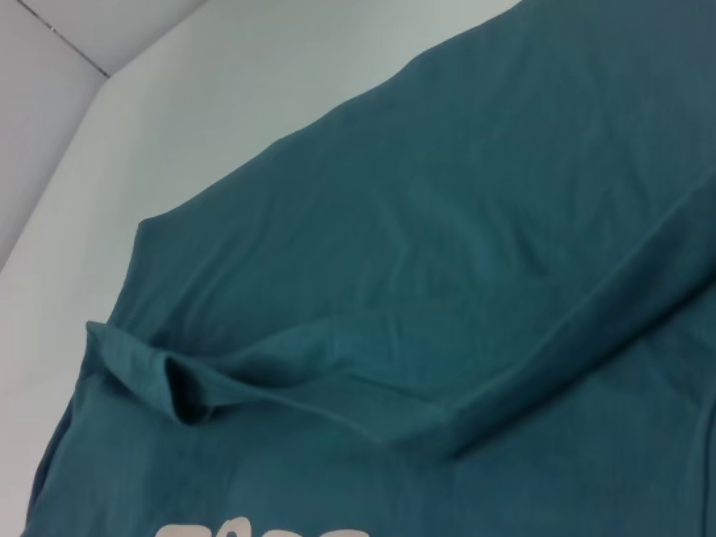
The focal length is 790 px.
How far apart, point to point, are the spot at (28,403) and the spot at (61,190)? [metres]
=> 0.418 metres
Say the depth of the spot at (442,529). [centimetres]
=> 31.6 centimetres
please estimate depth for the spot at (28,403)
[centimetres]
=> 69.7 centimetres
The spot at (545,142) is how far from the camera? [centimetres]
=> 41.3 centimetres
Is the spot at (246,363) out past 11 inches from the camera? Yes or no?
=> Yes
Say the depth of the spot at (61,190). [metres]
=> 1.039 metres
